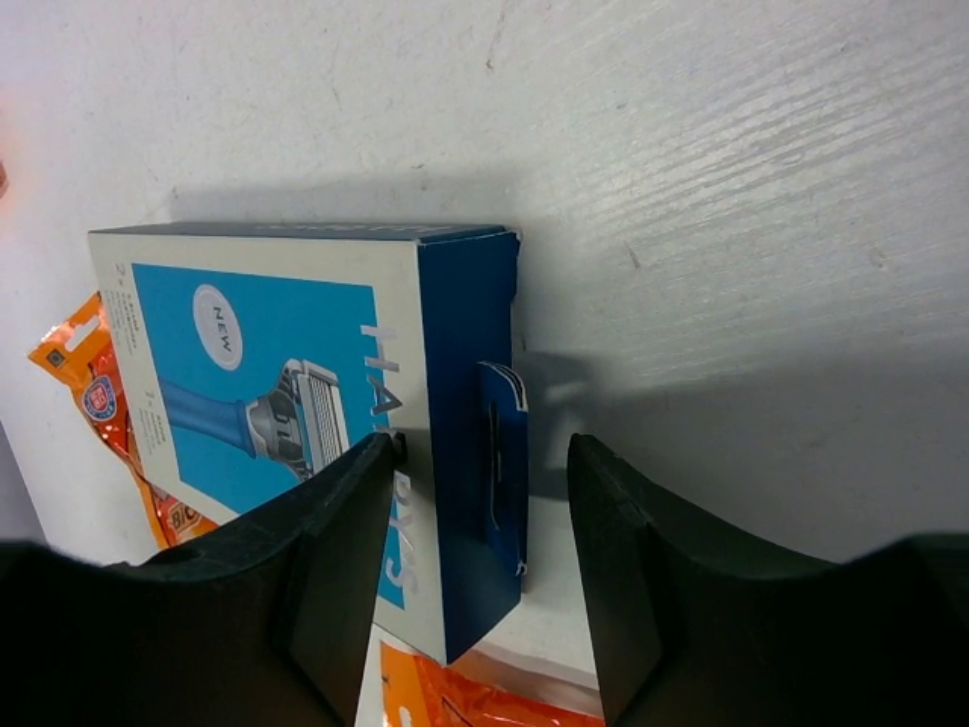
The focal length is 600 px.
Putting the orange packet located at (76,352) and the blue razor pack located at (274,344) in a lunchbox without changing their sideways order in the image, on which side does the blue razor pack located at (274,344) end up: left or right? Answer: Right
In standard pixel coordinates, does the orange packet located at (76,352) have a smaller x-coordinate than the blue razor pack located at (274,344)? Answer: Yes
